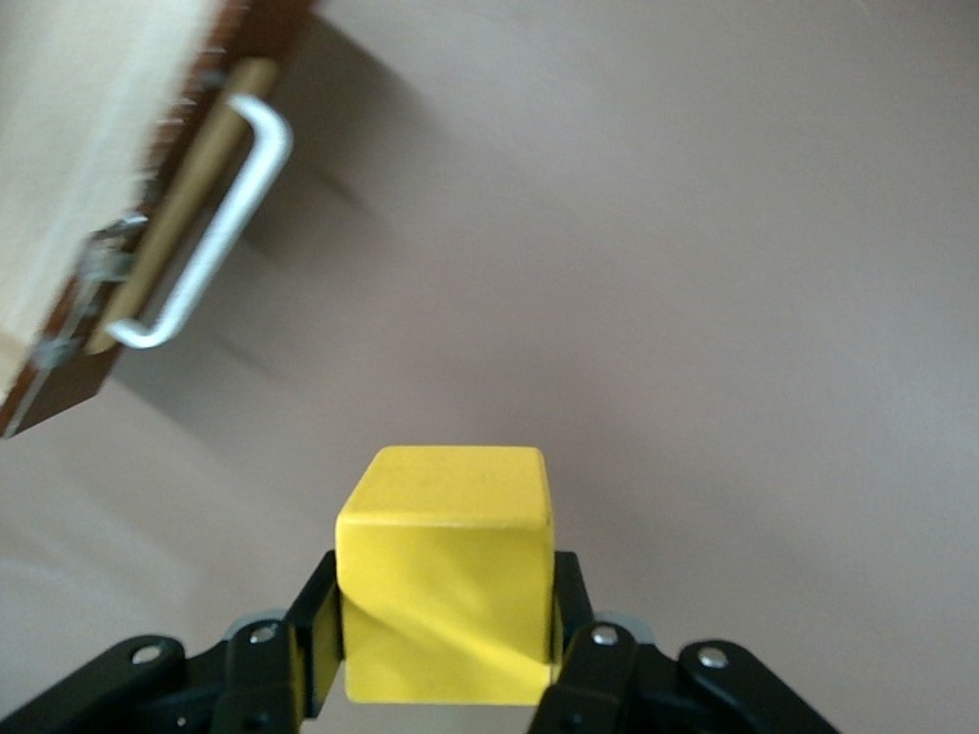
**Question:** Tell me the width of the small bright yellow cube seen at [445, 589] in the real world. (Unit: m) Return JSON.
**Answer:** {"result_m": 0.049}

**Question:** Where along the depth axis is the small bright yellow cube seen at [445, 589], counting from the camera (m)? Return JSON.
**Answer:** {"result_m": 0.136}

